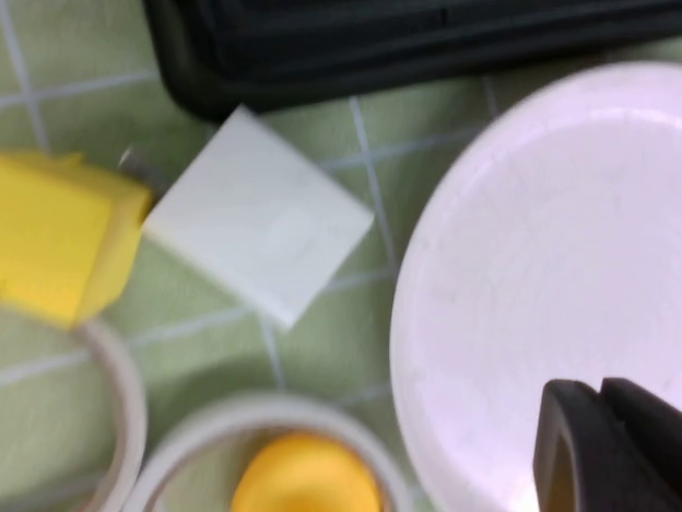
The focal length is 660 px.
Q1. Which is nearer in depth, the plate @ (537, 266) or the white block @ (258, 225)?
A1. The white block.

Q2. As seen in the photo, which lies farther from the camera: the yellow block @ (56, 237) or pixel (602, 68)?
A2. Pixel (602, 68).

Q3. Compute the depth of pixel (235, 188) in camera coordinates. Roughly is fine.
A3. ~215 millimetres.

